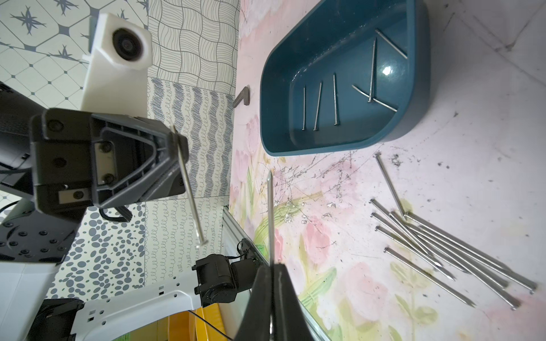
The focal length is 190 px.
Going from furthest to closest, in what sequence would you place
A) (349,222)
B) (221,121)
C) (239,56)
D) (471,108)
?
(221,121), (239,56), (349,222), (471,108)

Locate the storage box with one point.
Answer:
[416, 112]

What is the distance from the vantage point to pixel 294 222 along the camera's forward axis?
0.370 m

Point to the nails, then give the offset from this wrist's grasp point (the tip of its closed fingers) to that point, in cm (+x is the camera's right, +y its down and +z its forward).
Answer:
(428, 241), offset (15.4, 1.9, 9.2)

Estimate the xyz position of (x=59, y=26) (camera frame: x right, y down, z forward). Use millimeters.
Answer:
(-498, -309, 450)

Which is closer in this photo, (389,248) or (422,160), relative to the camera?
(422,160)

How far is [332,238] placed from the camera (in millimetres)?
292

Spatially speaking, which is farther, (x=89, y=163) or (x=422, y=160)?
(x=422, y=160)

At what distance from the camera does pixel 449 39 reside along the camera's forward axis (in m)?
0.174

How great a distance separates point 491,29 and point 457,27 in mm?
24

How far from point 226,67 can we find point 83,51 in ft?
1.211

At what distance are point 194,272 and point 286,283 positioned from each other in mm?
422

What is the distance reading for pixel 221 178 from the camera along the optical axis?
0.722 m

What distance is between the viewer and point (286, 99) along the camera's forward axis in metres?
0.365

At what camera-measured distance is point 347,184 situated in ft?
0.881

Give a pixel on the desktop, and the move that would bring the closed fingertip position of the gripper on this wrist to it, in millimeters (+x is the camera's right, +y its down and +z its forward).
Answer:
[472,133], offset (171, -77, 67)

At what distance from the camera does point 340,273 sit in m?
0.278

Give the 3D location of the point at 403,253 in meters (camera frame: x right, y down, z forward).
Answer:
(0.145, 0.088, 0.208)

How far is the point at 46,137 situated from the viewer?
0.124m

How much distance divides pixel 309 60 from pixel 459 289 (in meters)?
0.323
